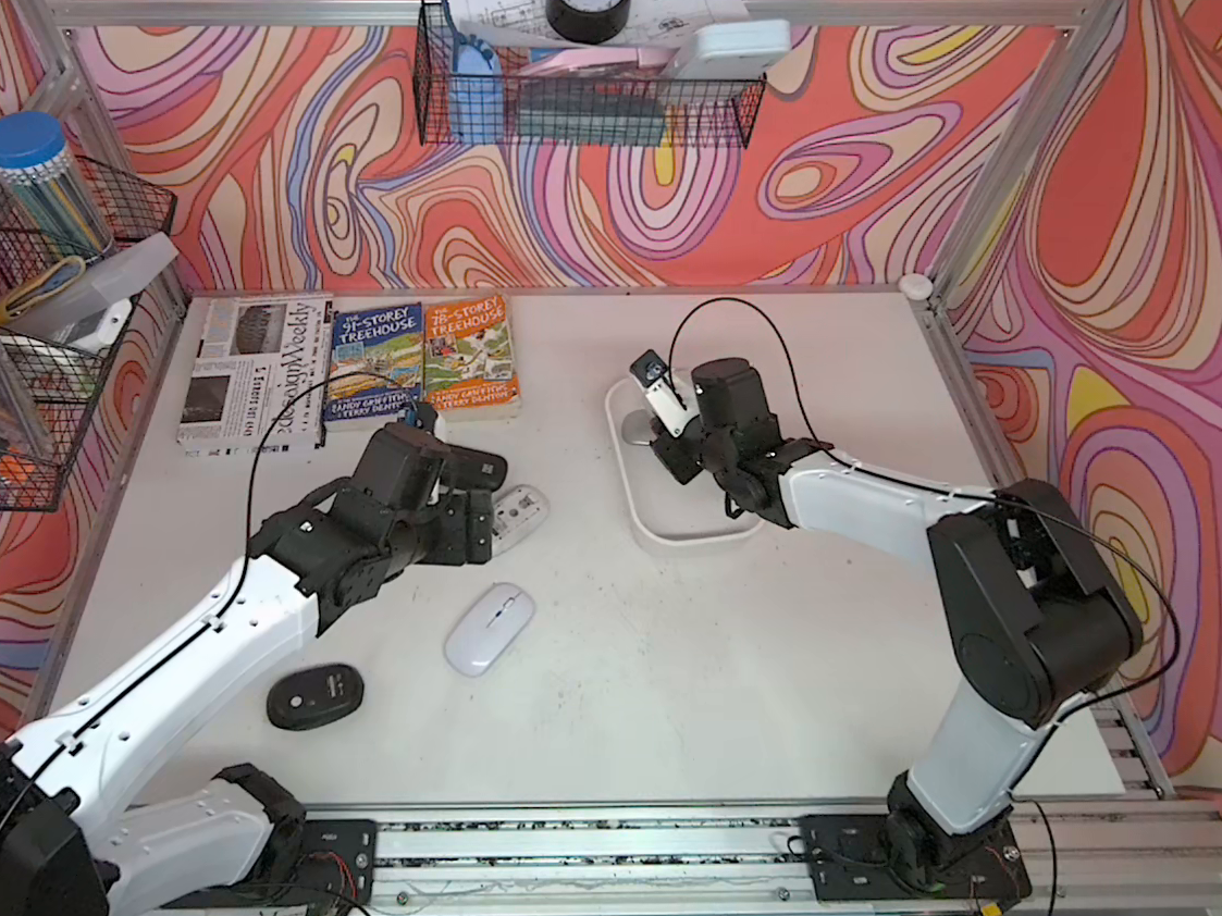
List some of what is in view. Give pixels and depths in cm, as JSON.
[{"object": "aluminium base rail", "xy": [463, 892], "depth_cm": 73.7}, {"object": "black round mouse", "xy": [313, 696], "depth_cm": 82.2}]
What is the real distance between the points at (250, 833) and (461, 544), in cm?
27.3
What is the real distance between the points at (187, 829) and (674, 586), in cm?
55.8
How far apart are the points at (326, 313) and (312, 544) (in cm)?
63.5
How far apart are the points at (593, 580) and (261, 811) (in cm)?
42.7
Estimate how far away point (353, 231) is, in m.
1.181
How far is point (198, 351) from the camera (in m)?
1.107
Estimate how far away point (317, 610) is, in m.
0.540
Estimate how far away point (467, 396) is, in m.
1.070
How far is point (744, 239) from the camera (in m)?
1.202
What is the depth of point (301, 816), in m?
0.679
